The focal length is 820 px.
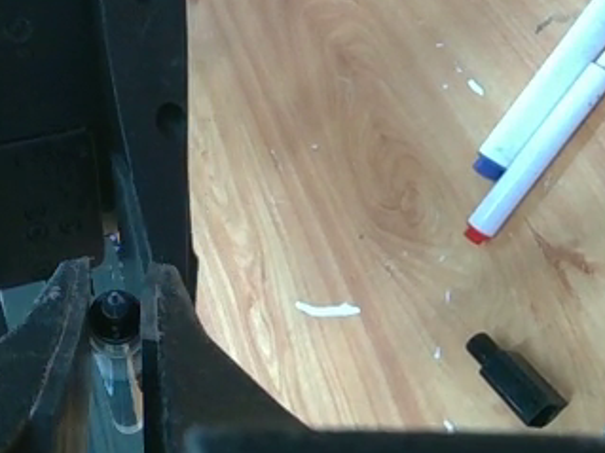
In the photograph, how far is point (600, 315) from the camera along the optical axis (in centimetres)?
27.6

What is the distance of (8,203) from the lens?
19.5 cm

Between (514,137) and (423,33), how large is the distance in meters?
0.069

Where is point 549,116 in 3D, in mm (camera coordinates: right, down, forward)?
(81, -38, 292)

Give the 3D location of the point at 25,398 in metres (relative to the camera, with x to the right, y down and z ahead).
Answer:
(-0.028, 0.018, 0.081)

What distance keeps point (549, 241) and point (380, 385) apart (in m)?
0.083

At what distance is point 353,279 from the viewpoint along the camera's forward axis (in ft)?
1.123

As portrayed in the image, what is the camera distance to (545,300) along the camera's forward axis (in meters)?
0.288

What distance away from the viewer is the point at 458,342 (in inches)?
12.08

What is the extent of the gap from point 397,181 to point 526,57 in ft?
0.218

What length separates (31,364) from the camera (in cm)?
9.1

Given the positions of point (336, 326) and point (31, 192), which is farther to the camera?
point (336, 326)

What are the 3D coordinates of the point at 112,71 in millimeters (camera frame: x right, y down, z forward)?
(-44, -36, 184)

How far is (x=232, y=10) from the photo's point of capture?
42.7 centimetres

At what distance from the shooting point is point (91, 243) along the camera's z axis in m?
0.212

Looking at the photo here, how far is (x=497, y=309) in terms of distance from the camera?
29.9 cm

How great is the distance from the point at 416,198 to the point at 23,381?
0.838 feet

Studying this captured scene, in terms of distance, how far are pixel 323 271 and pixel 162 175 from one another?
169 millimetres

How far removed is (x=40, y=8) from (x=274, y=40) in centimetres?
22.7
